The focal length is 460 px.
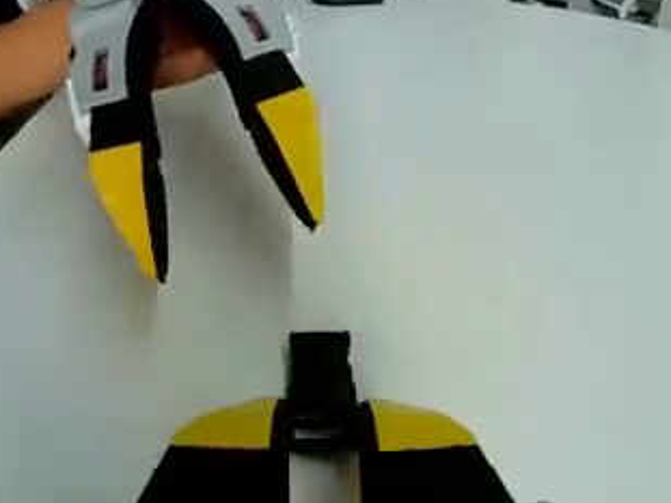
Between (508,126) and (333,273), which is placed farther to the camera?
(508,126)

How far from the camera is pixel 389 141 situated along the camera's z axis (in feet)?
0.85

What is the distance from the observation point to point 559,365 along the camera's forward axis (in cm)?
14.8

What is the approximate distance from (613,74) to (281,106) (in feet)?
1.26

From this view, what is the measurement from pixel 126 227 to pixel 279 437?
0.09 m

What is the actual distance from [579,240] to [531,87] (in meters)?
0.19

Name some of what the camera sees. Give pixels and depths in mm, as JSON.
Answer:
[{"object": "black plastic buckle", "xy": [324, 368], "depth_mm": 143}, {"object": "white table", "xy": [609, 275], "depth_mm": 179}]

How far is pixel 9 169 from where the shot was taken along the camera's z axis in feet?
0.80

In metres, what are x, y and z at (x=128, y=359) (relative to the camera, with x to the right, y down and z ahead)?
(-0.074, 0.040, 0.150)

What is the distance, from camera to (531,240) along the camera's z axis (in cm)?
19.6

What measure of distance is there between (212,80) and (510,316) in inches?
11.04

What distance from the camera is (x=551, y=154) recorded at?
0.25 m

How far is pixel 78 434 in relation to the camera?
0.13 m

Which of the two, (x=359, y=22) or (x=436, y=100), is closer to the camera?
(x=436, y=100)

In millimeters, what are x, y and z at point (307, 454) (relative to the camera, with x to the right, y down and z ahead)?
(-8, 61, 128)

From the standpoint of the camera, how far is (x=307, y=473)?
0.405 feet

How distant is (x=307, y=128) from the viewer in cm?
16.3

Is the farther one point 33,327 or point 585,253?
point 585,253
